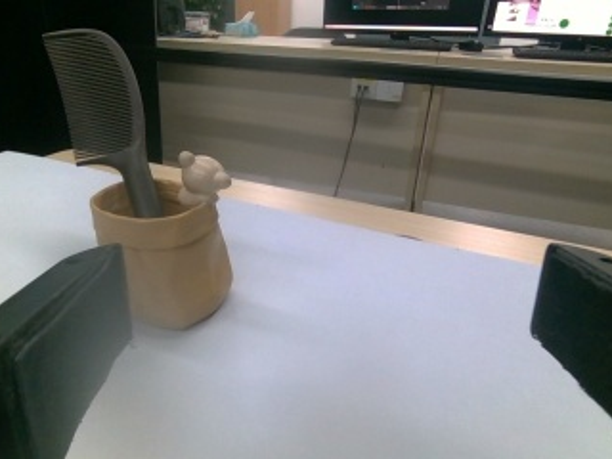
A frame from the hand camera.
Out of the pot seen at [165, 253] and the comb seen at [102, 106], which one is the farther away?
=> The comb
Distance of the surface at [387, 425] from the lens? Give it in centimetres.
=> 21.0 centimetres
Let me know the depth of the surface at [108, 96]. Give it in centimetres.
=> 28.2 centimetres
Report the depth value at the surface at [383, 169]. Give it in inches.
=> 60.3 inches
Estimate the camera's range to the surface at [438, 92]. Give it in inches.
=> 53.4 inches
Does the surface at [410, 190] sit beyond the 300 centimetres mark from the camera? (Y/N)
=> N
